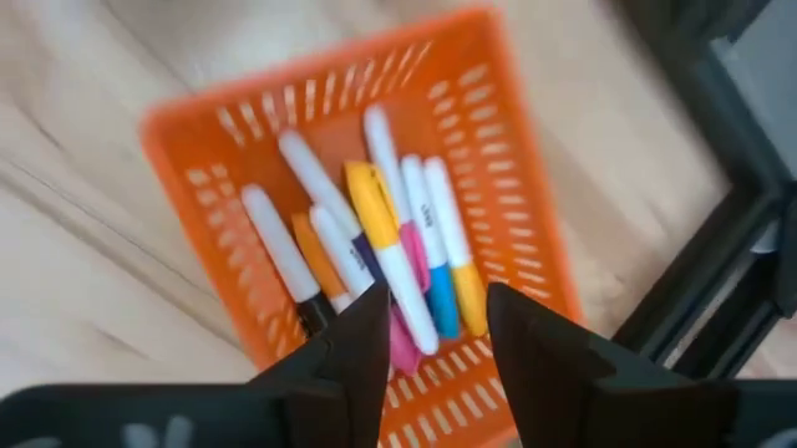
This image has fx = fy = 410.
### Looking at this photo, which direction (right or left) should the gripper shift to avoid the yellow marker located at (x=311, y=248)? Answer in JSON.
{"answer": "right"}

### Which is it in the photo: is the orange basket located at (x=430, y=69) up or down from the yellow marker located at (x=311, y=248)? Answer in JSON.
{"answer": "up"}

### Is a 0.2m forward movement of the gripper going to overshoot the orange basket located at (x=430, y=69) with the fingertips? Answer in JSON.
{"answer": true}

